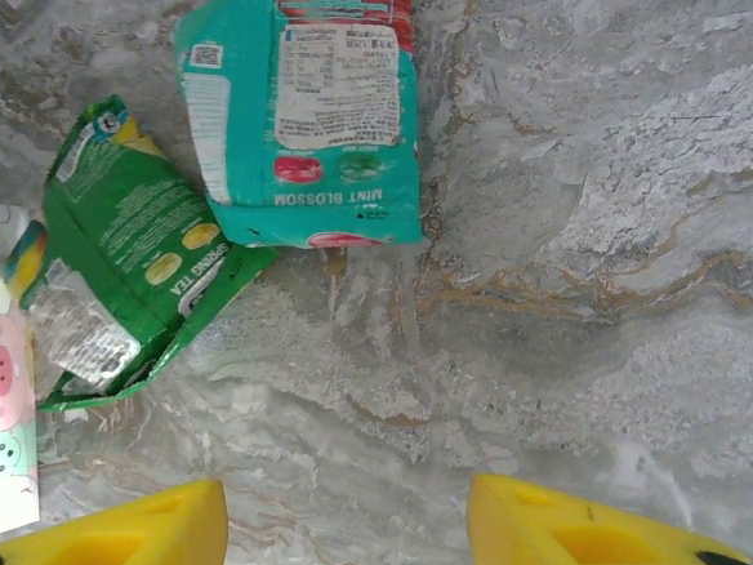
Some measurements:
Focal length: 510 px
(1) Shifting the green packet near (134,258) which way, left or right in the camera view, would widen the horizontal gap between it and the teal packet near (307,116)?
Solution: left
(2) Compared with panning left, does panning the camera right carry more or less chance of the green packet near (134,258) blocking the middle of the view?
Solution: less
